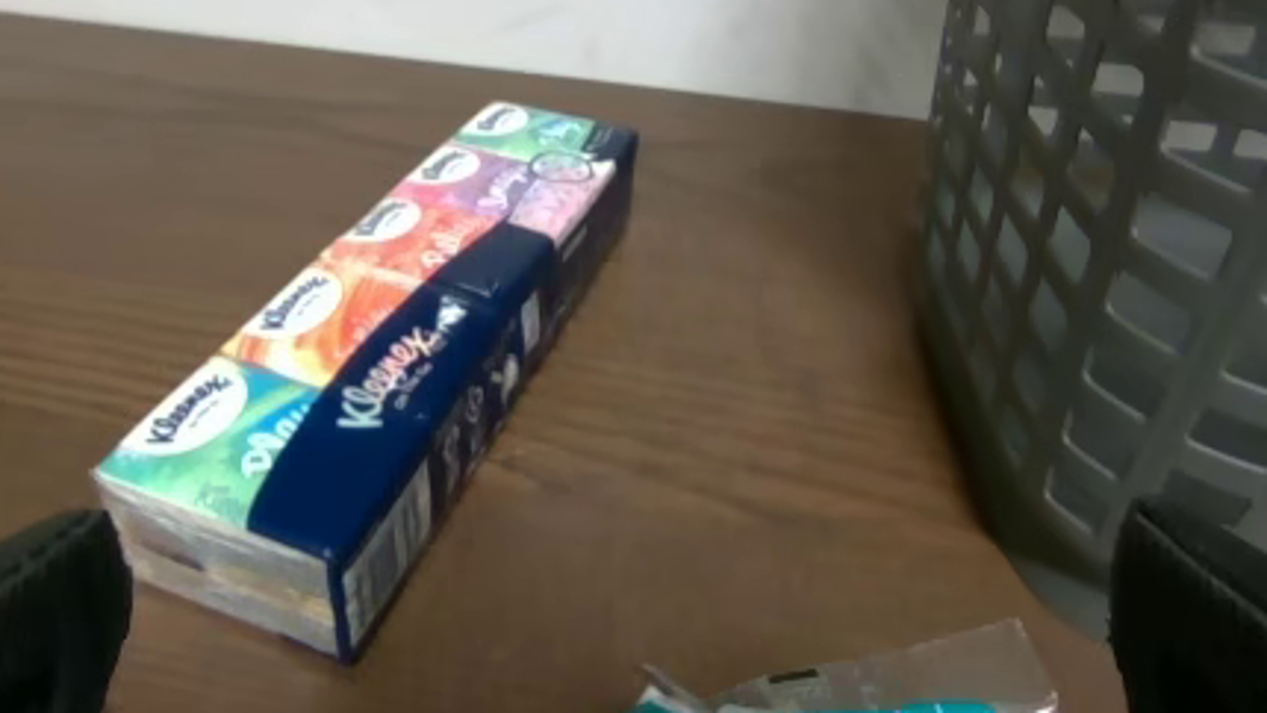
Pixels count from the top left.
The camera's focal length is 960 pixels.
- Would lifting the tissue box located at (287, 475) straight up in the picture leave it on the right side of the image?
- no
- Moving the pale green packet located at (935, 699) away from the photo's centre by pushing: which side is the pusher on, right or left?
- left
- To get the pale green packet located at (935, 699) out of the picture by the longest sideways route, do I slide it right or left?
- left
